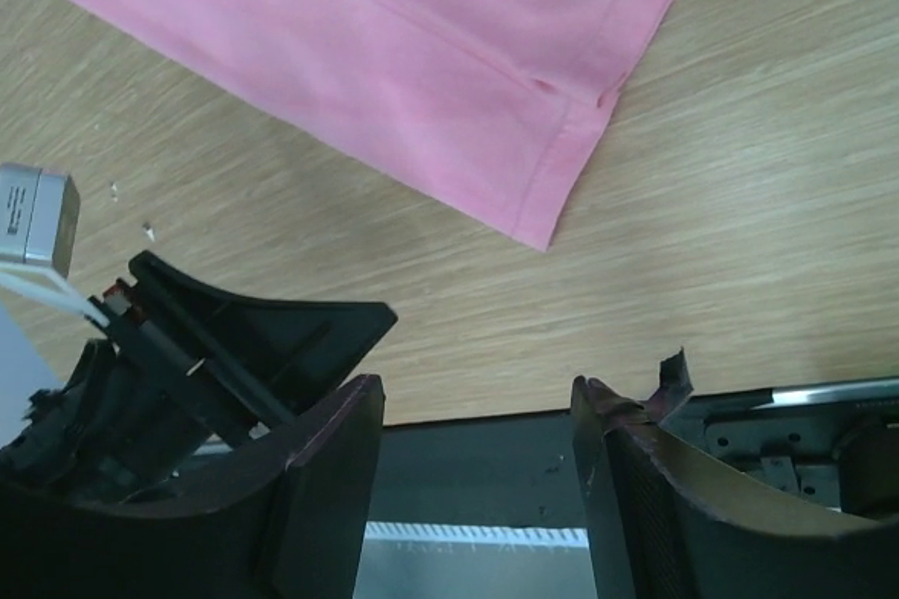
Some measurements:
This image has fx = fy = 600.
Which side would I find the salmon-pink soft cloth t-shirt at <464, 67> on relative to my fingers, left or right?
My answer: left.
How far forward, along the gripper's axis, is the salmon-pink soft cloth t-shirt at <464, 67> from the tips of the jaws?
Roughly 0.230 metres ahead of the tips.
